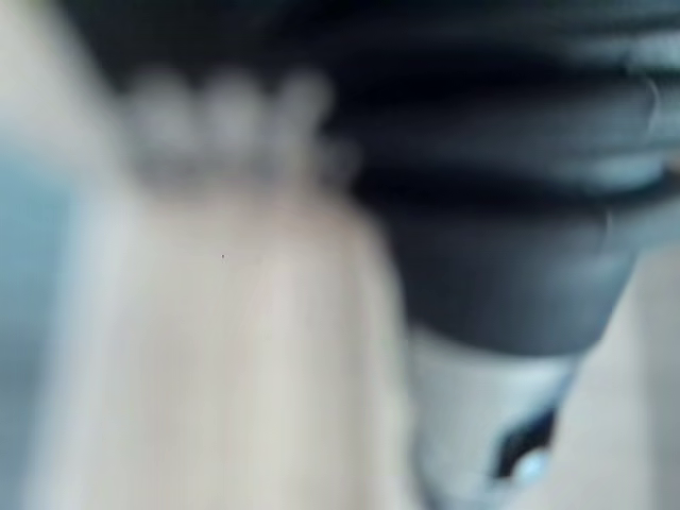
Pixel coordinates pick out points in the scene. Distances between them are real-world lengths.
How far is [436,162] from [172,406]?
0.14m

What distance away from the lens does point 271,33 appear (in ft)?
0.21

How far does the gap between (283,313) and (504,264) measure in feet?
0.27

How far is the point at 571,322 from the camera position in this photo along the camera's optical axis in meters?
0.07

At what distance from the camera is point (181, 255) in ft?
0.41

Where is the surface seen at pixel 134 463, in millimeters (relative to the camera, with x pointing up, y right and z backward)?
(-80, -87, -130)

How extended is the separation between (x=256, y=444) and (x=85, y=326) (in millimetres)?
84

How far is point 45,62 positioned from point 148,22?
0.197 feet

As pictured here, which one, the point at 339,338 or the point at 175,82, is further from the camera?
the point at 339,338

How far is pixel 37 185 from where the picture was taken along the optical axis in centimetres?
11.6

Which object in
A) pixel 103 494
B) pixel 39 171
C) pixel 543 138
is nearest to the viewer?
pixel 543 138

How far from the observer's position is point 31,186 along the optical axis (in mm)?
116

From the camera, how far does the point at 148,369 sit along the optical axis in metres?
0.13

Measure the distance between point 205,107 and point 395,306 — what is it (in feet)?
0.23

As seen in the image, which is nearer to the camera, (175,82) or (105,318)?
(175,82)

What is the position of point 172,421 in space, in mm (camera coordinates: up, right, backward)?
(-64, -72, -132)

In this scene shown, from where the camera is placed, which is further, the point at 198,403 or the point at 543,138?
the point at 198,403

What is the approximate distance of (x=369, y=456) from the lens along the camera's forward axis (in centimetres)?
12.1

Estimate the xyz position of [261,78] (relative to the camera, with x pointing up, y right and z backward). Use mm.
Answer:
(42, -19, -72)

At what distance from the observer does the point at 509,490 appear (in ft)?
0.33

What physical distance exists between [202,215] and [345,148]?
0.202 feet

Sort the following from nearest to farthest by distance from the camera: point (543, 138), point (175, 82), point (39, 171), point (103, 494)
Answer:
point (543, 138), point (175, 82), point (39, 171), point (103, 494)

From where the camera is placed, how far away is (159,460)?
5.12 inches
